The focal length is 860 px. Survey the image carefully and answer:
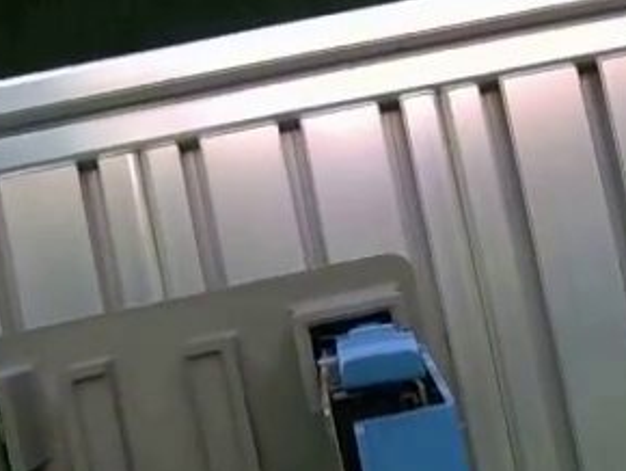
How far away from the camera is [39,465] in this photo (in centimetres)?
31.9

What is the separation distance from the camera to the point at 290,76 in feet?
1.109

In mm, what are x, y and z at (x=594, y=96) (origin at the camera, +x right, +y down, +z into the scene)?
(112, -56, 335)

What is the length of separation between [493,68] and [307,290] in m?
0.113

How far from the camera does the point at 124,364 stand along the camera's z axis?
0.320 meters

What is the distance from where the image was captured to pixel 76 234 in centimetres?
33.1

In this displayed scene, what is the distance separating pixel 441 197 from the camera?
0.329 m

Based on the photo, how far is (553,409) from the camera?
326 millimetres

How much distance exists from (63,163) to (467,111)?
15.8 cm

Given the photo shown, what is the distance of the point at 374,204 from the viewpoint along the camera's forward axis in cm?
33.0

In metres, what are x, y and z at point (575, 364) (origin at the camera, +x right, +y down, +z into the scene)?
(0.101, 0.049, 0.325)

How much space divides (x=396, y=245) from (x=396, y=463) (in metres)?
0.167

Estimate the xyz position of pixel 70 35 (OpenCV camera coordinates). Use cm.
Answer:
(-32.6, -26.9, 116.1)

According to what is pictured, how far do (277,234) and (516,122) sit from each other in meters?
0.103

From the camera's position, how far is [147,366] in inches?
12.59

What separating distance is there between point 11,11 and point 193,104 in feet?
3.087

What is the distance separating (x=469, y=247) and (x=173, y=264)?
114mm

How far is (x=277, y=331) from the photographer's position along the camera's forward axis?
320 mm
